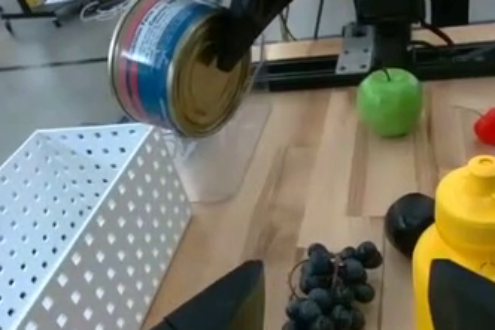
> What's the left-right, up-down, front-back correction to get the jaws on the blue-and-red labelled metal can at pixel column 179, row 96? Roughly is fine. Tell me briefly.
Estimate: 8 cm left, 1 cm up and 17 cm forward.
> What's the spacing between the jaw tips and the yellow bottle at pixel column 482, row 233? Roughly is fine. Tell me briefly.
Around 14 cm to the yellow bottle at pixel column 482, row 233.
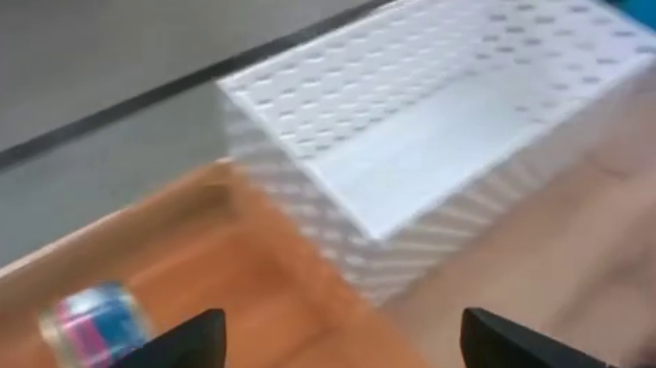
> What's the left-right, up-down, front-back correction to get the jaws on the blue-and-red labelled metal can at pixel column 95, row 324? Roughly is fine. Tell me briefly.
Estimate: 12 cm left, 6 cm down and 11 cm forward.
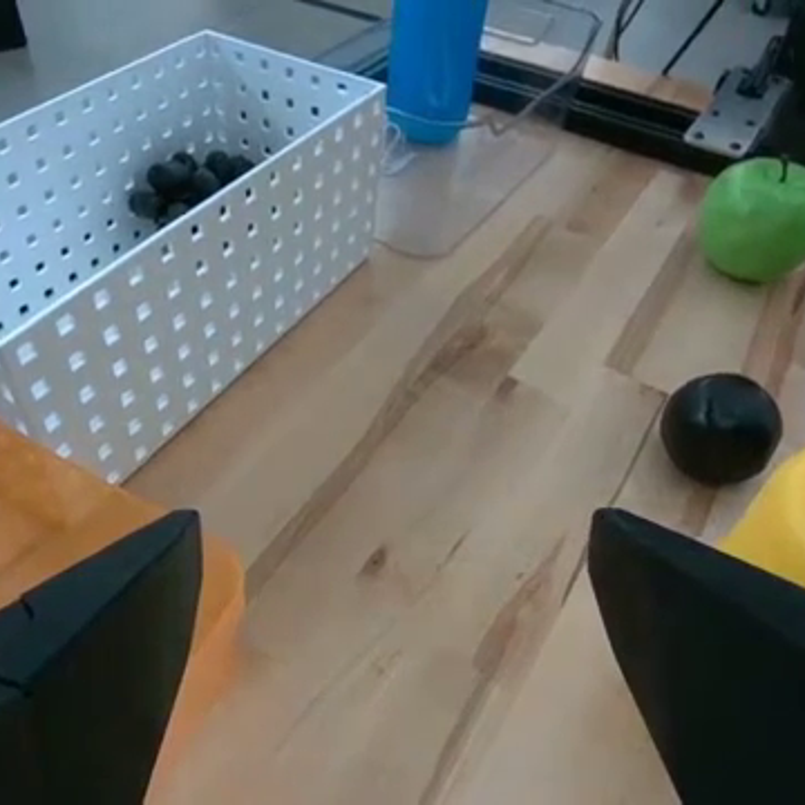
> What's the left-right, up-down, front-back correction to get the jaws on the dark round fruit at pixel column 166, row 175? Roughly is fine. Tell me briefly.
Estimate: 12 cm left, 4 cm up and 39 cm forward.
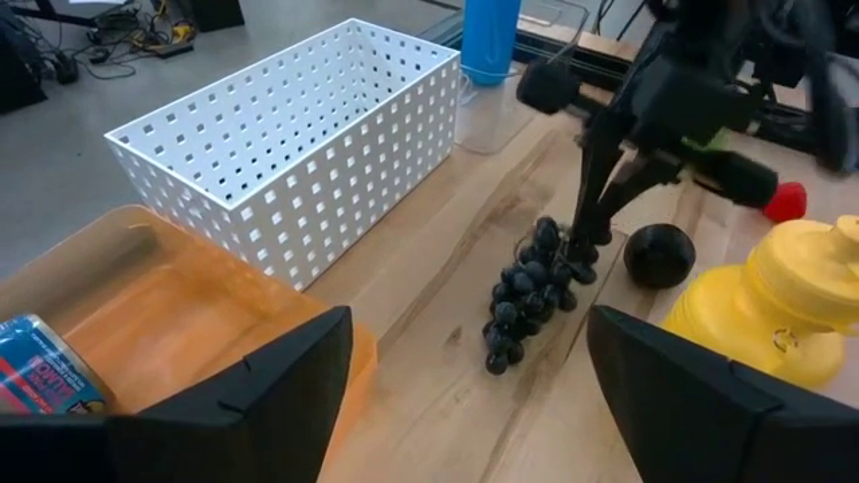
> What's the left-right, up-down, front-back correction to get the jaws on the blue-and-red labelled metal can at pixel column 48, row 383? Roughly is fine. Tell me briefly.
Estimate: 24 cm left, 11 cm down and 11 cm forward.
